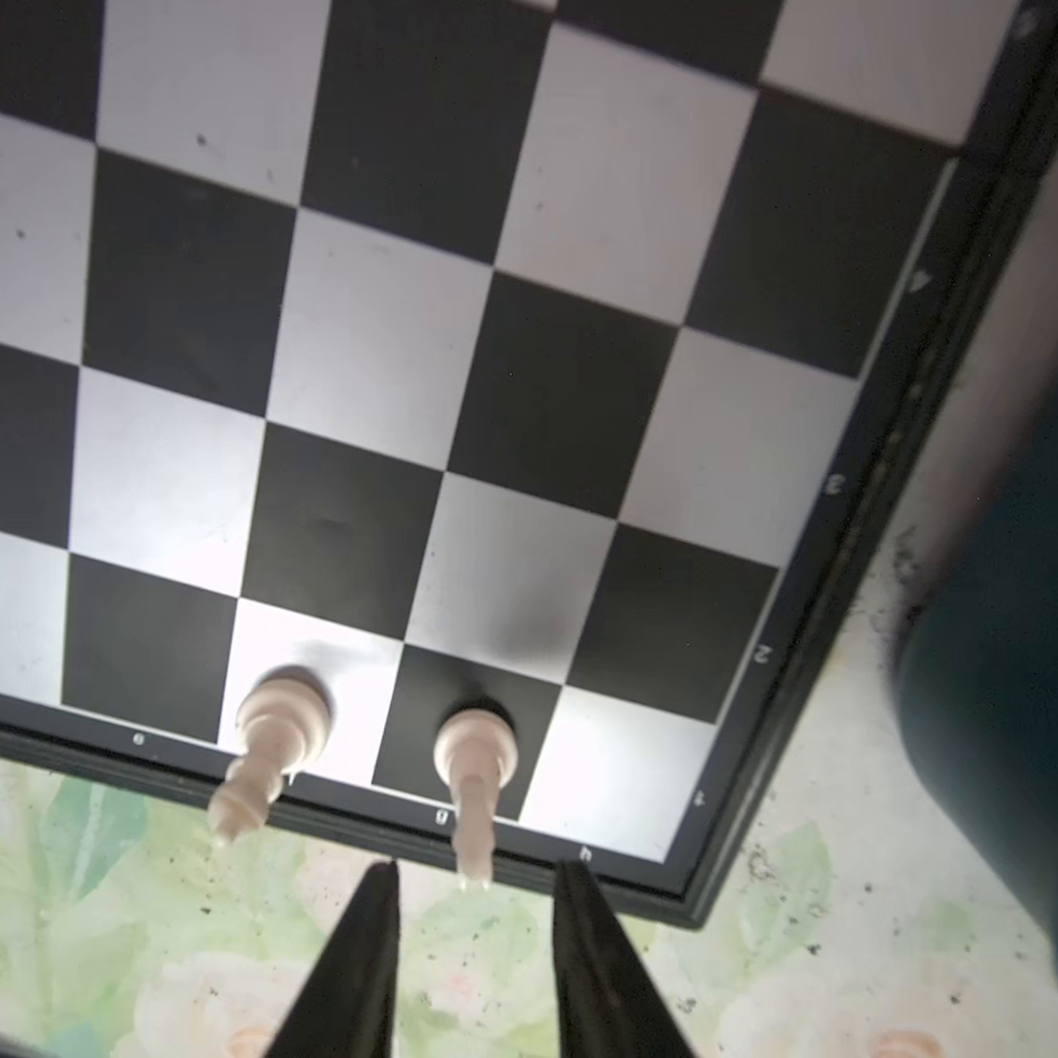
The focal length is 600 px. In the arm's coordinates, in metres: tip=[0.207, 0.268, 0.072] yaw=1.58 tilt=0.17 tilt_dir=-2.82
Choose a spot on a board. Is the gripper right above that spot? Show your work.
Board: at (377, 357)
Spot straight below the gripper: (472, 818)
Gap right in the image ≈ -0.019 m
Gap up in the image ≈ 0.076 m
Image right, in the arm's axes = (cos(yaw), sin(yaw)) = (cos(1.58), sin(1.58)) = (-0.009, 1.000)
Image up, in the arm's axes = (-sin(yaw), cos(yaw)) = (-1.000, -0.009)
Move = gap right · image right + gap up · image up = -0.019 · (-0.009, 1.000) + 0.076 · (-1.000, -0.009) = (-0.076, -0.020) m
Target = tip + move = (0.207, 0.268) + (-0.076, -0.020) = (0.131, 0.248) m
Distance to move = √((-0.076)² + (-0.020)²) = 0.079 m
Lined up (within 0.02 m)? 0.079 ≥ 0.02, so no
